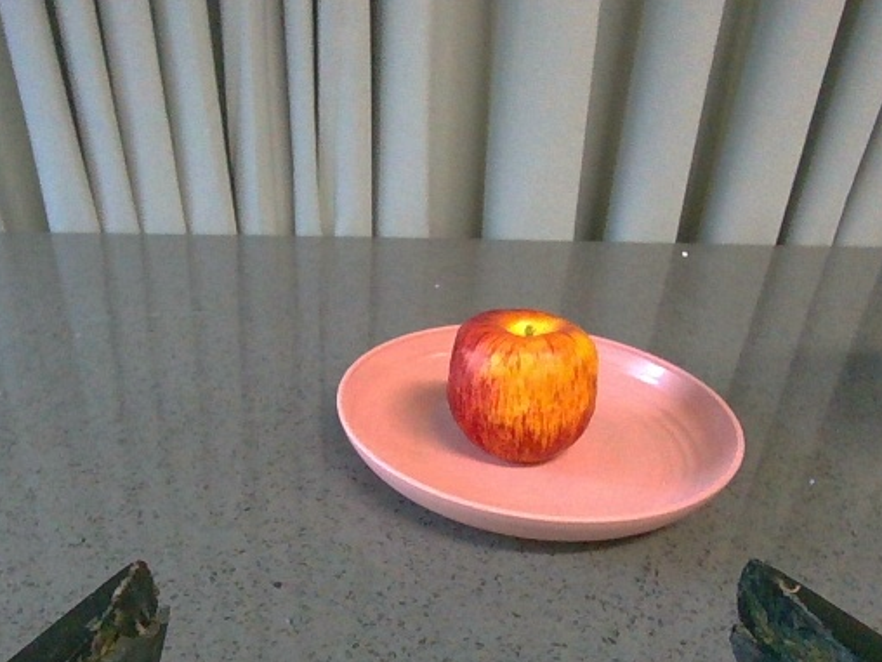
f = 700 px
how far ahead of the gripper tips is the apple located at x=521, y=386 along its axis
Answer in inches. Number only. 7.5
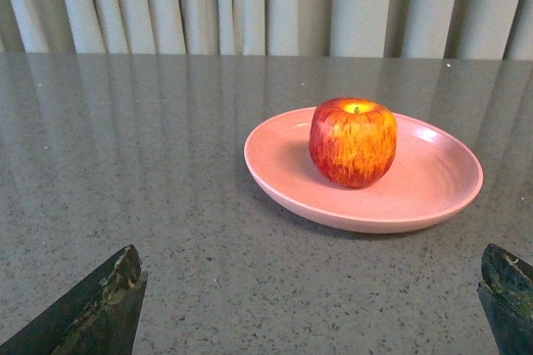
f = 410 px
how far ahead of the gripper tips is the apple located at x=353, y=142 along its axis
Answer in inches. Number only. 7.5
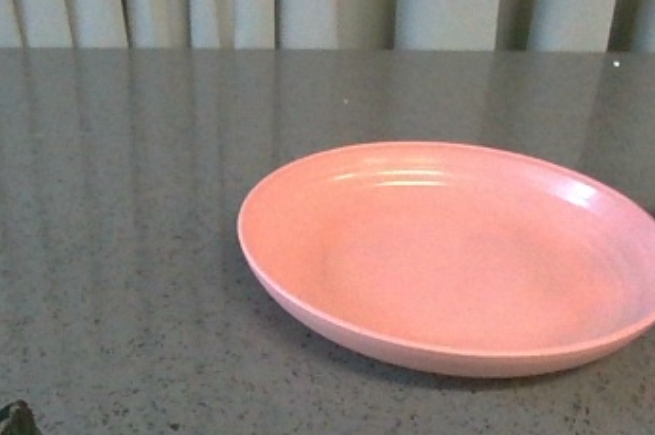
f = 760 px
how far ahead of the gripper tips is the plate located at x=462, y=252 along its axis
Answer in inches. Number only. 9.6
